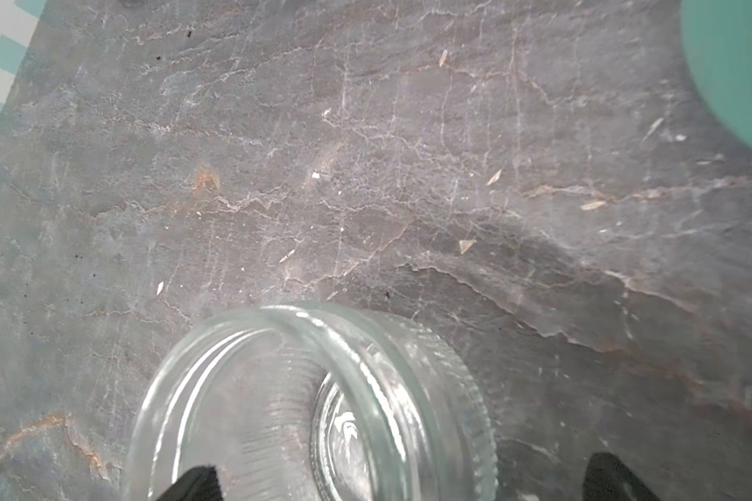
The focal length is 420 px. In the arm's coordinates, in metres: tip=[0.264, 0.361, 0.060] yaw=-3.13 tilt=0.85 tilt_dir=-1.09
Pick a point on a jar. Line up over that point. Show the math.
Jar: pixel (328, 406)
Where the gripper would land: (461, 467)
Error right in the picture ≈ -0.052 m
Error up in the picture ≈ 0.016 m
Picture right, in the arm's axes = (cos(yaw), sin(yaw)) = (cos(-3.13), sin(-3.13)) = (-1.000, -0.012)
Picture up, in the arm's axes = (-sin(yaw), cos(yaw)) = (0.012, -1.000)
Move = error right * picture right + error up * picture up = -0.052 * (-1.000, -0.012) + 0.016 * (0.012, -1.000) = (0.052, -0.015) m
Goal = tip + move = (0.264, 0.361) + (0.052, -0.015) = (0.316, 0.346) m
Length of the move = sqrt(0.052^2 + (-0.015)^2) = 0.054 m
Lined up before moving (within 0.02 m)? 0.054 >= 0.02, so no
